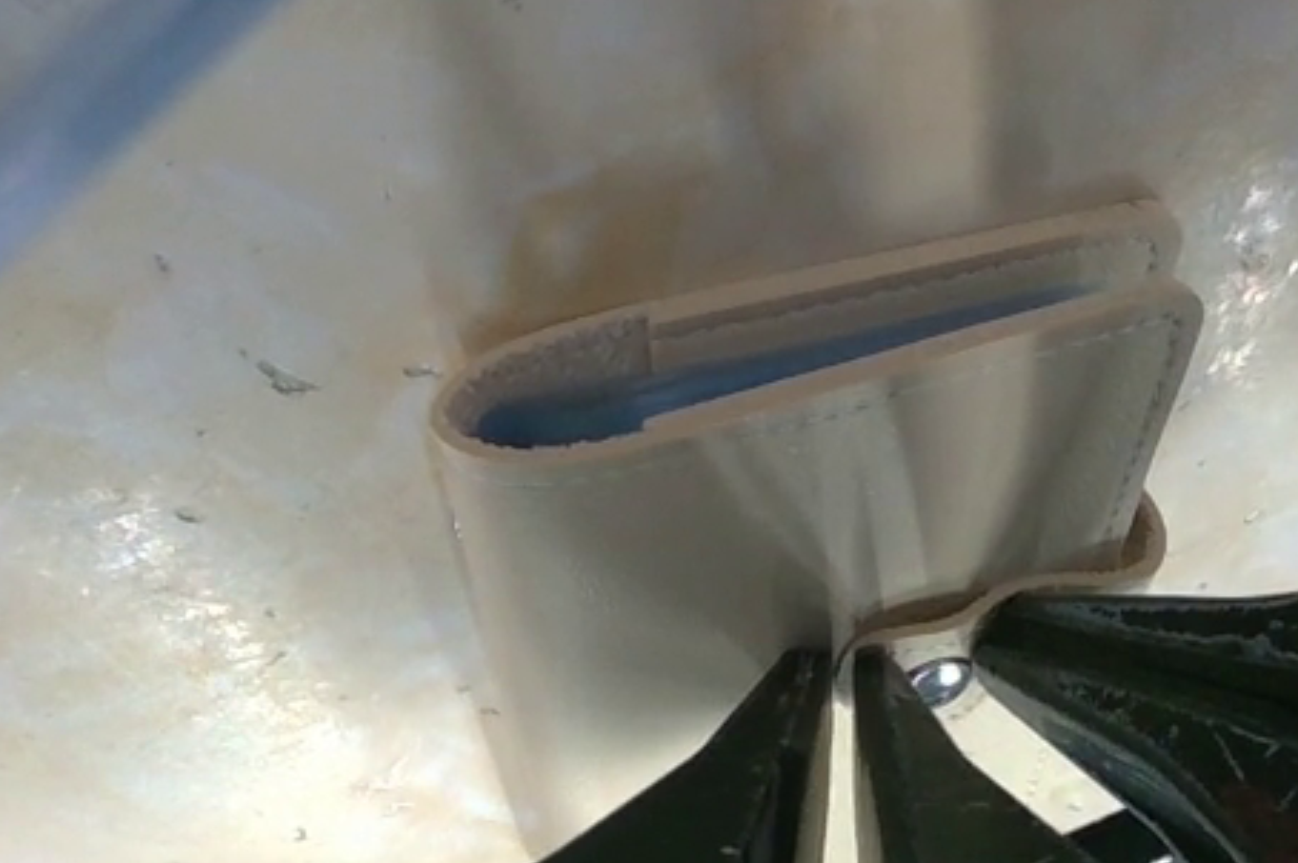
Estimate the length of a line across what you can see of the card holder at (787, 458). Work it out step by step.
Actual span ≈ 7.6 cm
Opposite edges: (477, 611), (1173, 397)
Apparent span = sqrt((1173 - 477)^2 + (611 - 397)^2) = 728 px
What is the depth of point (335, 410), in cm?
11.1
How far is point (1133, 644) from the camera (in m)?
0.125
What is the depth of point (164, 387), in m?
0.102
